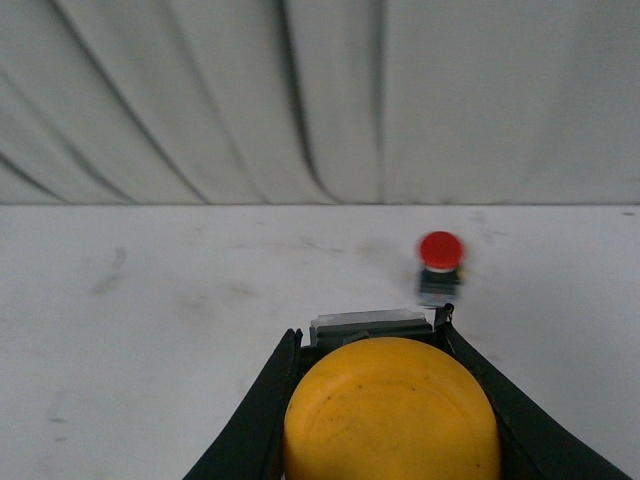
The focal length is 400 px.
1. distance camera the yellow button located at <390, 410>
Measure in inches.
2.5in
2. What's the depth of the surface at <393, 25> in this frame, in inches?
10.3in
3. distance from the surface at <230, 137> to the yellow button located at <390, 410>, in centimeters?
36.1cm
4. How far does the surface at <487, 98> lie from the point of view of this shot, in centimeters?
30.6cm
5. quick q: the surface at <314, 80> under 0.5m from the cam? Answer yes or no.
yes
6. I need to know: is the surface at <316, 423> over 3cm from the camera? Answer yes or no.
yes
